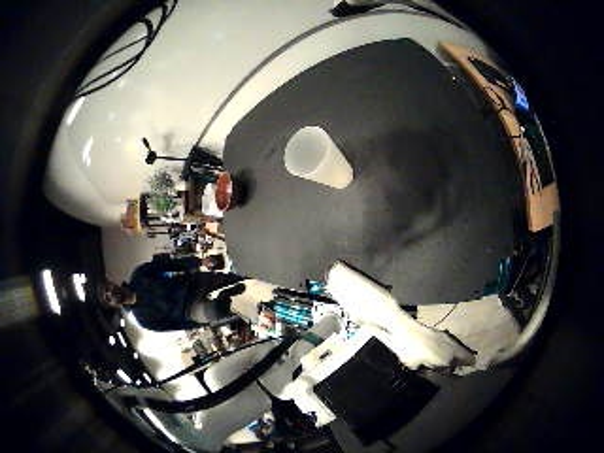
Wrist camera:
[request] Need depth of the dark grey table near (425, 189) from the camera. Report lengths in inches.
[reply] Estimated at 10.1 inches.
[request] How much further from the lens than the white cup near (316, 155) is the spot at (250, 159), in inches?
[reply] Roughly 13.0 inches.
[request] The reddish-brown container near (225, 189): how much farther than the spot at (367, 251), in inches?
[reply] My estimate is 13.4 inches.
[request] Based on this photo, what's the distance between the spot at (216, 157) and the dark grey table near (425, 189), in inches?
[reply] My estimate is 55.5 inches.
